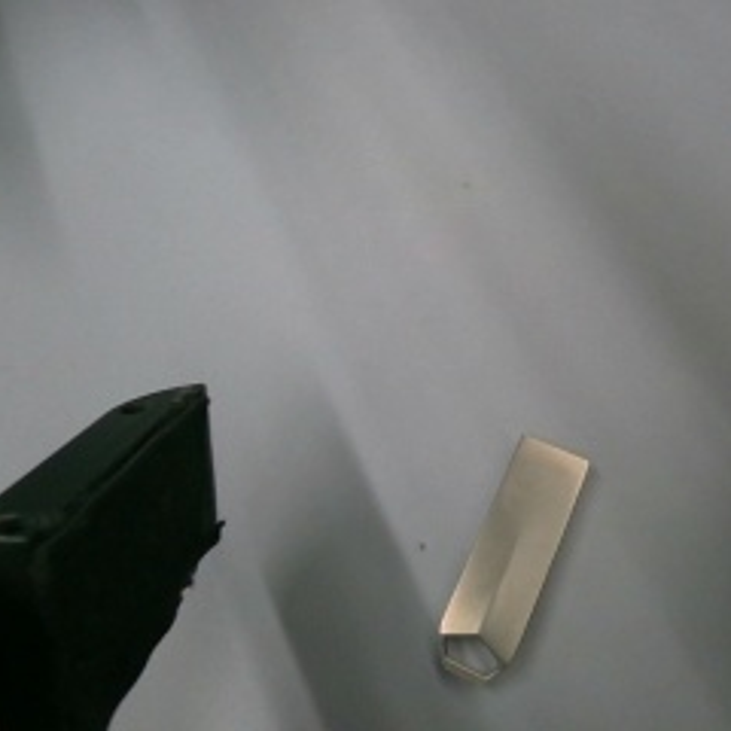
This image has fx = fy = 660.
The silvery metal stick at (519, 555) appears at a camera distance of 11 centimeters.
